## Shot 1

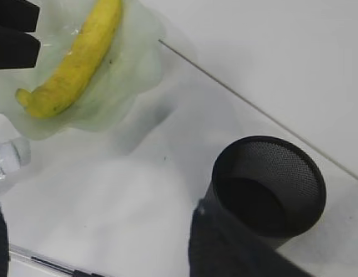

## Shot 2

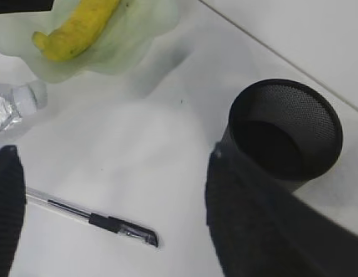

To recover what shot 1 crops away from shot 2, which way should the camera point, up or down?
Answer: Down.
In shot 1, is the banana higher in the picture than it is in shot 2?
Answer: No.
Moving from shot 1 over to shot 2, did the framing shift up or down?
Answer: Down.
